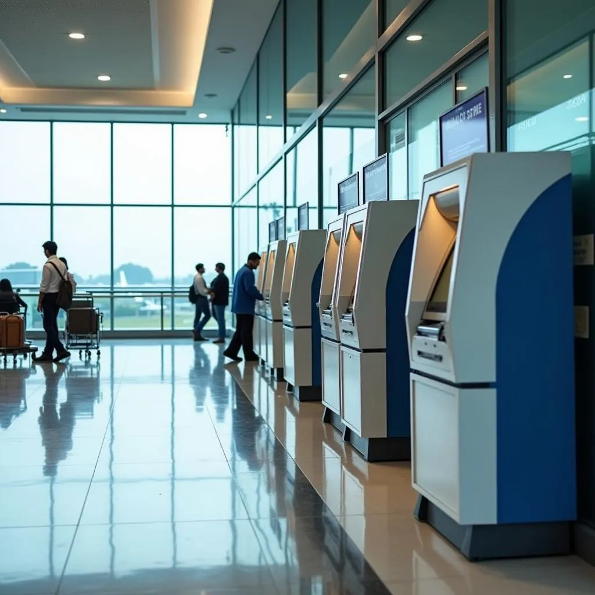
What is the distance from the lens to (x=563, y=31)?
12.5ft

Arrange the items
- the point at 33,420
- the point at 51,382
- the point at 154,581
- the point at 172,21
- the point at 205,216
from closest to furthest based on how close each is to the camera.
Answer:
the point at 154,581
the point at 33,420
the point at 51,382
the point at 172,21
the point at 205,216

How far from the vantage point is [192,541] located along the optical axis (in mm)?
3668

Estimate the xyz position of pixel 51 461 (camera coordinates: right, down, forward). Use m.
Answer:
(-1.55, 1.03, 5.39)

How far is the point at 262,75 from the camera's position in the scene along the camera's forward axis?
12844mm

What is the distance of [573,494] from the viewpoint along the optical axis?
11.4 ft

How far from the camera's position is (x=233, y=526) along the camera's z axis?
3887mm

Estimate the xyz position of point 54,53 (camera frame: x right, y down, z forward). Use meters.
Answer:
(-3.84, -3.86, 13.59)

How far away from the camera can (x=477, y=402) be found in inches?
134

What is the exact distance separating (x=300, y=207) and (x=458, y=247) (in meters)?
6.46

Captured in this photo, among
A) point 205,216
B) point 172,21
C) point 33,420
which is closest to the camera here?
point 33,420

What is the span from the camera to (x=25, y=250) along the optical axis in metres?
17.9

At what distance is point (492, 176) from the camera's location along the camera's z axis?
3.43 metres

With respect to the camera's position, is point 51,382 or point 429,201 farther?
point 51,382

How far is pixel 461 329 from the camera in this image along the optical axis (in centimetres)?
338

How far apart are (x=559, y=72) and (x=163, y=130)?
49.9 feet

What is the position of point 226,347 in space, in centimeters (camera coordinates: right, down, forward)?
(-122, 85, 1467)

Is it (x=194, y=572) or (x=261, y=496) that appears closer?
(x=194, y=572)

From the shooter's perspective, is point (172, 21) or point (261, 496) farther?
point (172, 21)

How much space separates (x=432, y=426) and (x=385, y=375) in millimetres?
1569

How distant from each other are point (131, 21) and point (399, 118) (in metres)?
6.63

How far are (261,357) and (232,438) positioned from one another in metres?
4.43

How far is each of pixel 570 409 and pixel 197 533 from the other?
169 centimetres
